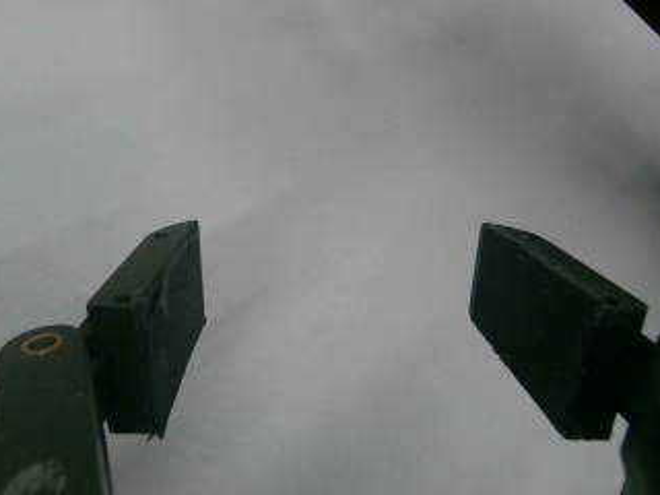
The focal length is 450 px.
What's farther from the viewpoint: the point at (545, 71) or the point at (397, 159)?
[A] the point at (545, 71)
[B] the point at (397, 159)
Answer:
[A]
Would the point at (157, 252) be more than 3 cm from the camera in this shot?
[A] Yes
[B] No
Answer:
[A]
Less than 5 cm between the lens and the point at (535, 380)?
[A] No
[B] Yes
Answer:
[A]
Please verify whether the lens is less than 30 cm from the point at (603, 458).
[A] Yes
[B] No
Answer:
[A]
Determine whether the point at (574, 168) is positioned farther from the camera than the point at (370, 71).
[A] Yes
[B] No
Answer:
[A]
